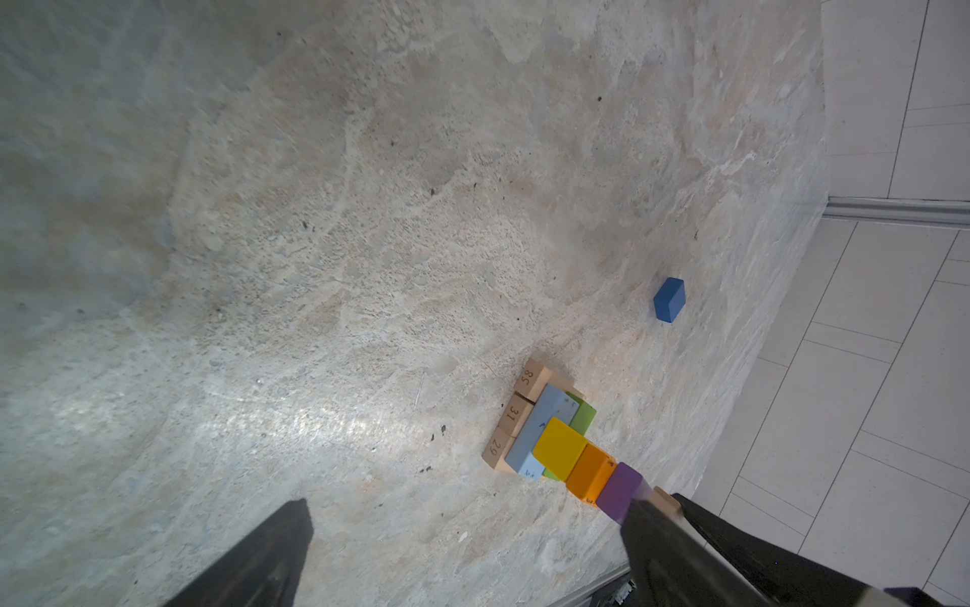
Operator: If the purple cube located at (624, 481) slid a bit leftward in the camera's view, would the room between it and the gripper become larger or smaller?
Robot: Smaller
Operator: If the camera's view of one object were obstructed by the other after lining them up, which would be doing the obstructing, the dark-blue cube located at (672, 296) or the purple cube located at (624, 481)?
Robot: The purple cube
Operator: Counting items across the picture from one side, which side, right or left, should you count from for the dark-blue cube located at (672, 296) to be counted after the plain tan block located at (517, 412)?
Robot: Left
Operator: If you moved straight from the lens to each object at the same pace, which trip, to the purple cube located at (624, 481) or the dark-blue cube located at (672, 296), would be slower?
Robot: The dark-blue cube
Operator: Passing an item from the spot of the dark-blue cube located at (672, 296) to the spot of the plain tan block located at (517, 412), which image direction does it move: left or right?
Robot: Left
